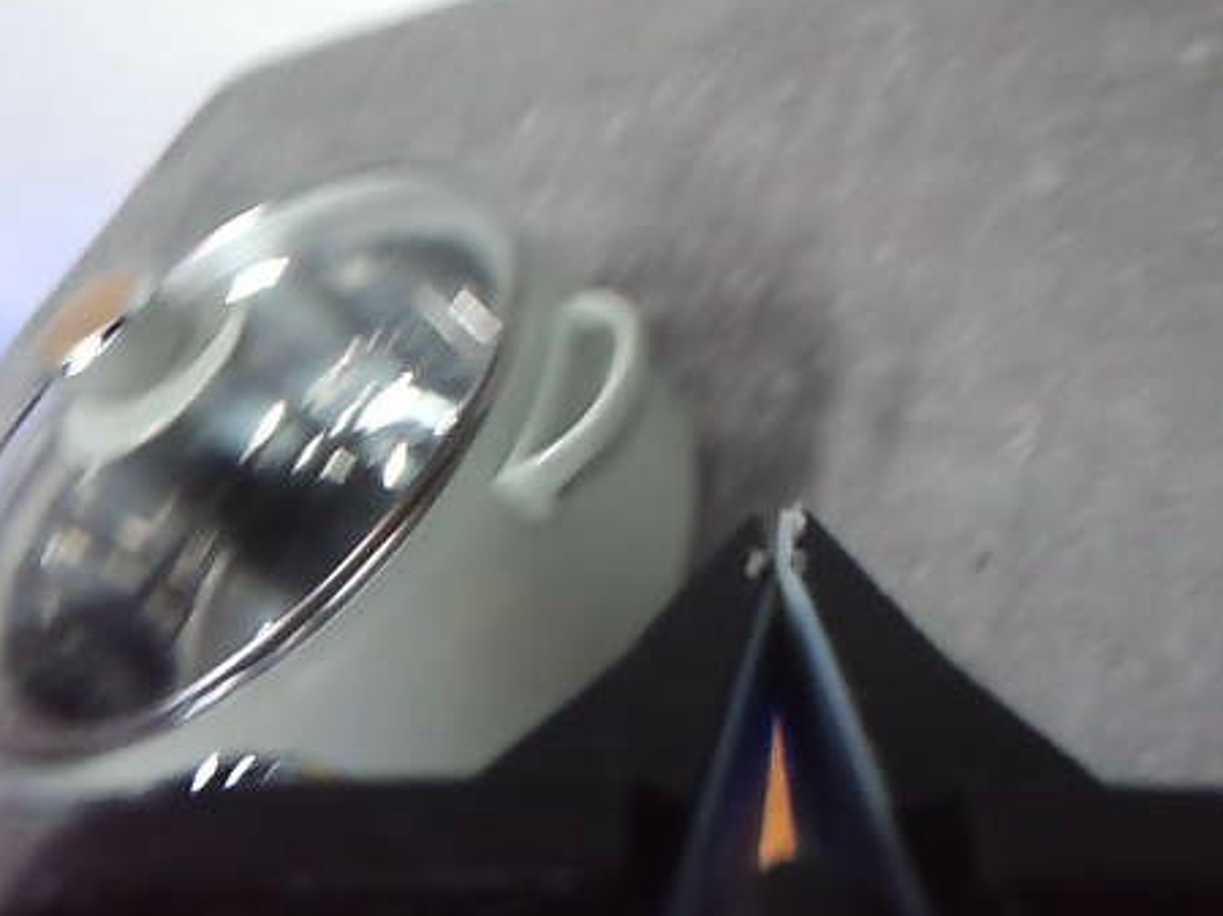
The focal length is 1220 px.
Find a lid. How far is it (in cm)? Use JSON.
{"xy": [235, 441], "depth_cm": 48.4}
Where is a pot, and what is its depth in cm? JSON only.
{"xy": [338, 504], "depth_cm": 49.0}
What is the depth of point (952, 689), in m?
0.092
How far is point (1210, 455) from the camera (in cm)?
39.1
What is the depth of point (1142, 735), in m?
0.344
